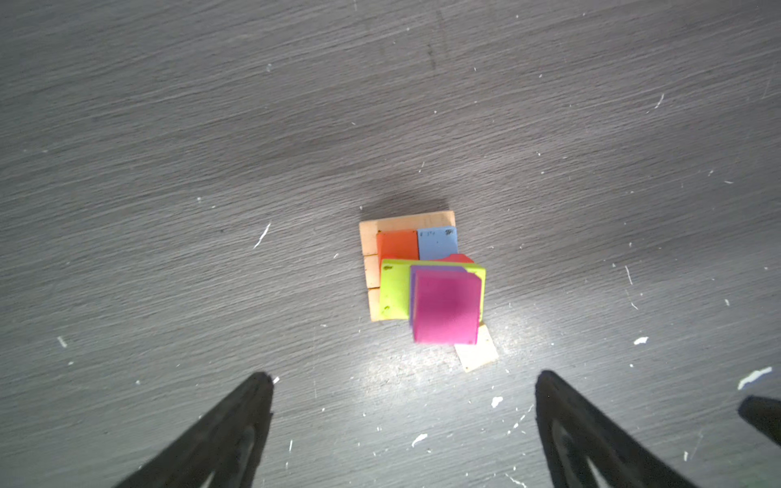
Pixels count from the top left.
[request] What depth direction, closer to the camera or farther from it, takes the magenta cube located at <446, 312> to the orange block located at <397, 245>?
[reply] farther
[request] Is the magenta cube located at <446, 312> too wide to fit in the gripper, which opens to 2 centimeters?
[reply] yes
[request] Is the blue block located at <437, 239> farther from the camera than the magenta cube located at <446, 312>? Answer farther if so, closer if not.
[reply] farther
